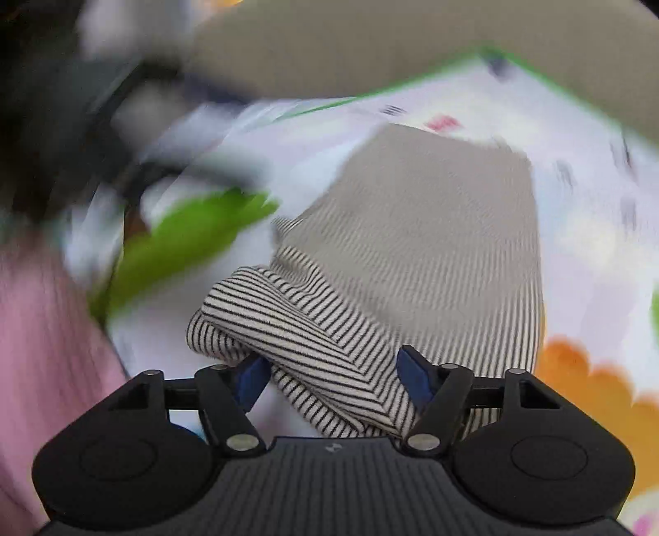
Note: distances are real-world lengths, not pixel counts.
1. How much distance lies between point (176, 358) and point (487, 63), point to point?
609 mm
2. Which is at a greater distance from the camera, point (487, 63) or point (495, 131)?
Point (487, 63)
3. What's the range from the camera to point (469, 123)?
350 mm
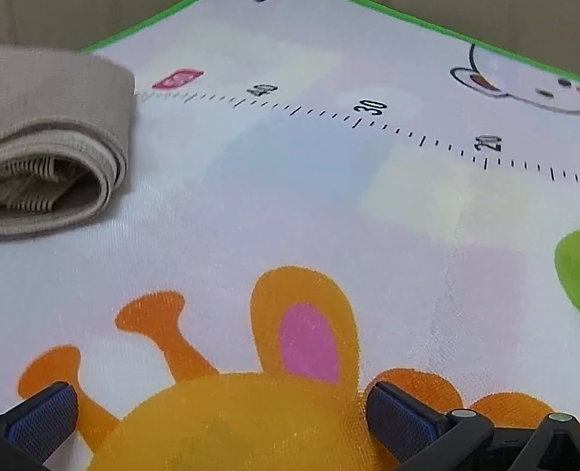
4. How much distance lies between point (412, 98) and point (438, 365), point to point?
294 mm
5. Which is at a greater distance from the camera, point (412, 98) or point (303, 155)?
Point (412, 98)
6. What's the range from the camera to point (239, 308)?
175 mm
